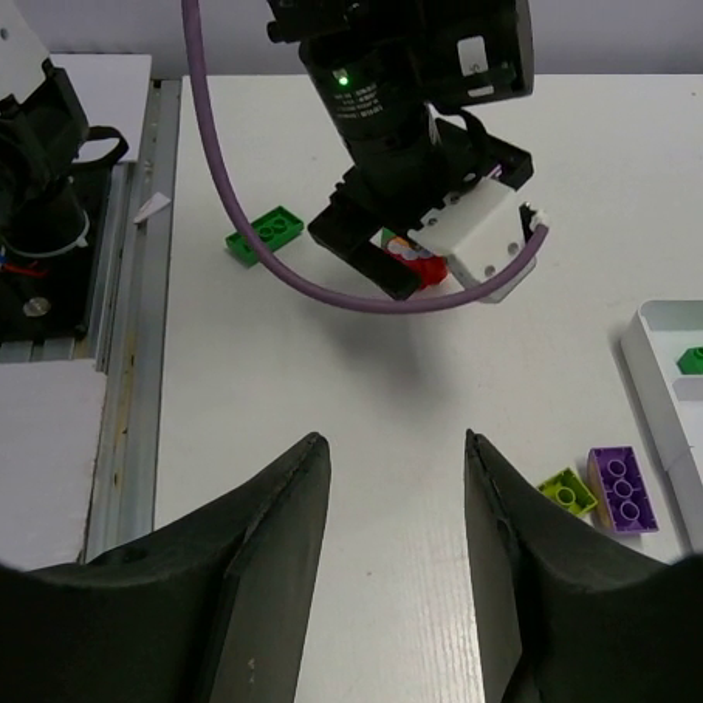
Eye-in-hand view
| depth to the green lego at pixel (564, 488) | 417 mm |
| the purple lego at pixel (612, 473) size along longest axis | 63 mm |
